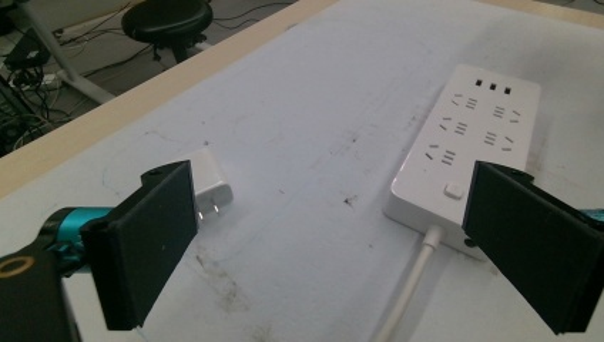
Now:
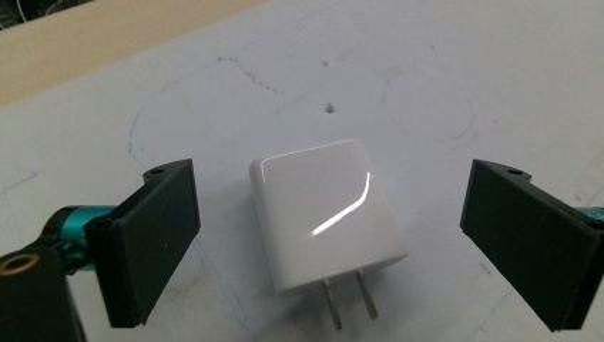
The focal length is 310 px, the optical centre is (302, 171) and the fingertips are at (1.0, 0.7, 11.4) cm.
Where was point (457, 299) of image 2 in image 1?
[267, 206]
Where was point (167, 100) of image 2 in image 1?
[120, 158]
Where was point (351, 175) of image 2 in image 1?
[204, 165]
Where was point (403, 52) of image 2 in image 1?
[246, 107]
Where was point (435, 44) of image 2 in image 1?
[264, 100]
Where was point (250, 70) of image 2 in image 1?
[162, 134]
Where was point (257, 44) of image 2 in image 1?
[166, 121]
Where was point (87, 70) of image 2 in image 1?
[73, 156]
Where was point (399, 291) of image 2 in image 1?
[237, 207]
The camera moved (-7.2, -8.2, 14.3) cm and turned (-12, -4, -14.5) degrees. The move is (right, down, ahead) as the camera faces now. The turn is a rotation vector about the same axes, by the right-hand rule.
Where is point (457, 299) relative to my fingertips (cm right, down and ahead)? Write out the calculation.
Match in image 1: (267, 206)
Lens distortion: small
With the camera's turn undone = (267, 206) rotated by (12, 4, 14.5) degrees = (289, 134)
Disparity in x = 289 − 457 = -168 px
Pixels from centre = 289 − 302 = -13 px
Depth = (focal length × move right − pixels from centre × move ahead) / disparity = (310 × (-7.2) − (-13) × 14.3) / (-168) = (-2232 − (-185.9)) / (-168) = -2046.1 / (-168) = 12.2 cm
Right of the camera = (x − centre x) × depth / focal length = (457 − 302) × 12.2 / 310 = 6.1 cm
Down from the camera = (y − centre y) × depth / focal length = (299 − 171) × 12.2 / 310 = 5.0 cm
From the fingertips = (right, down, depth) − fingertips = (6.1, 5.0, 12.2) − (1.0, 0.7, 11.4) = (5.1, 4.3, 0.8) cm
Between the fingers? no
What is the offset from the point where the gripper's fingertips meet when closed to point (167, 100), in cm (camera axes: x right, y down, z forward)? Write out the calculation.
Match in image 1: (120, 158)
Lens distortion: small
With the camera's turn undone = (120, 158) rotated by (12, 4, 14.5) degrees = (158, 50)
Disparity in y = 50 − 100 = -50 px
Pixels from centre = 50 − 171 = -121 px
Depth = (focal length × move down − pixels from centre × move ahead) / disparity = (310 × (-8.2) − (-121) × 14.3) / (-50) = (-2542 − (-1730.3)) / (-50) = -811.7 / (-50) = 16.2 cm
Right of the camera = (x − centre x) × depth / focal length = (167 − 302) × 16.2 / 310 = -7.1 cm
Down from the camera = (y − centre y) × depth / focal length = (100 − 171) × 16.2 / 310 = -3.7 cm
From the fingertips = (right, down, depth) − fingertips = (-7.1, -3.7, 16.2) − (1.0, 0.7, 11.4) = (-8.1, -4.4, 4.8) cm
Between the fingers? no
